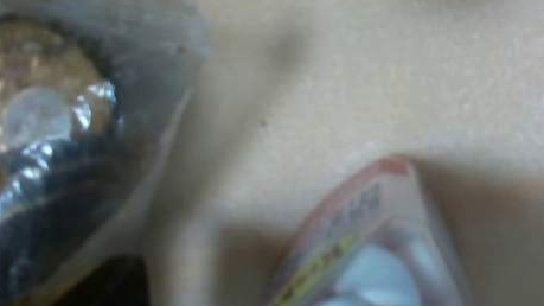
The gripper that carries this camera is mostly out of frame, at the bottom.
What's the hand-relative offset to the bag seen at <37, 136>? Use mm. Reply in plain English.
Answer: Should be 43 mm to the left, 38 mm up and 15 mm back.
